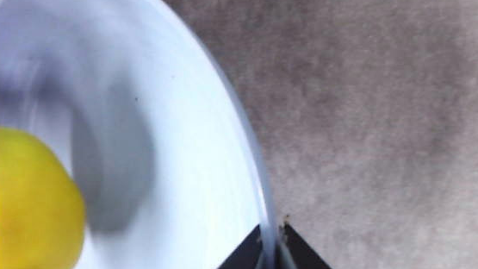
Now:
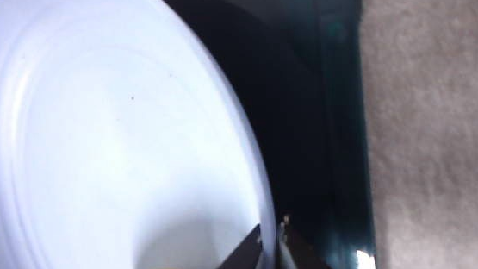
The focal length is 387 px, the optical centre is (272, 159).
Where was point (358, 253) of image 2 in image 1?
out of view
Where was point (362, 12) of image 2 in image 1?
out of view
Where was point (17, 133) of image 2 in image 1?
out of view
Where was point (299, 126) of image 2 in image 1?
out of view
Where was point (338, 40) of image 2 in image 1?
out of view
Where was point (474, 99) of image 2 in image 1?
out of view
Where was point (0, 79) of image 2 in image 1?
out of view
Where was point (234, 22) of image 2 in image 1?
out of view
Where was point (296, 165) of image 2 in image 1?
out of view
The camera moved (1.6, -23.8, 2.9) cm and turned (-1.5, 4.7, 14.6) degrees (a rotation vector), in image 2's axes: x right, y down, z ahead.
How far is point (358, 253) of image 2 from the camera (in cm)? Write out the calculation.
Match in image 1: out of view, so can't triangulate
Depth ~ 13.6 cm
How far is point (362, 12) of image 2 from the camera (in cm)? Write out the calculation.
Match in image 1: out of view, so can't triangulate
Depth ~ 12.5 cm
